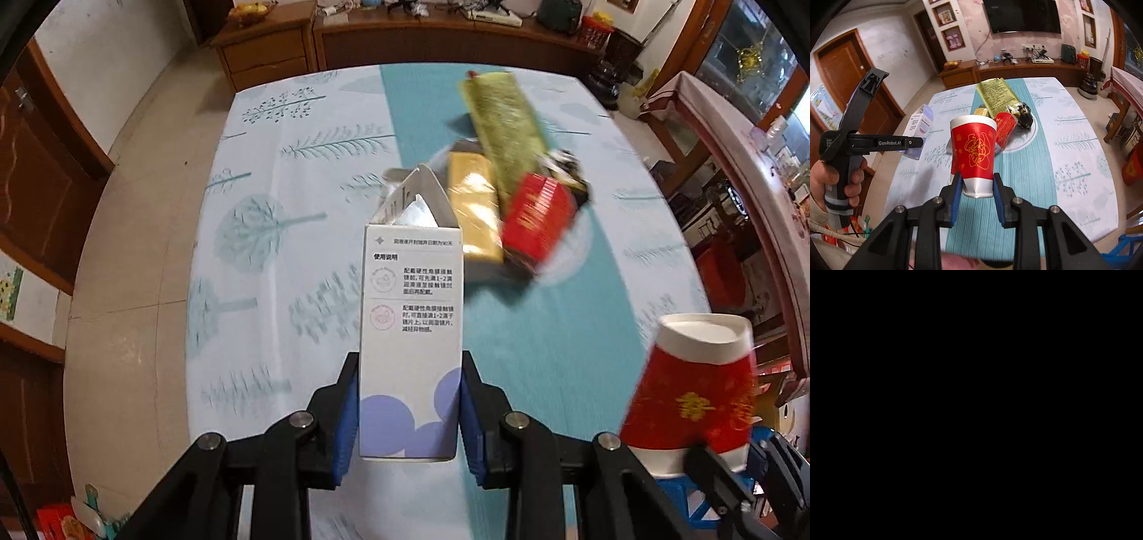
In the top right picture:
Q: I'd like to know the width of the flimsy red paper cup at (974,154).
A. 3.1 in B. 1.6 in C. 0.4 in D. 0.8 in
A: B.
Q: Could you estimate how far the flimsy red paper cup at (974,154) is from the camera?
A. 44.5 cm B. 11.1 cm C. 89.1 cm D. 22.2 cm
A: B.
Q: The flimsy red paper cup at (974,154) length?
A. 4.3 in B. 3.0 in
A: B.
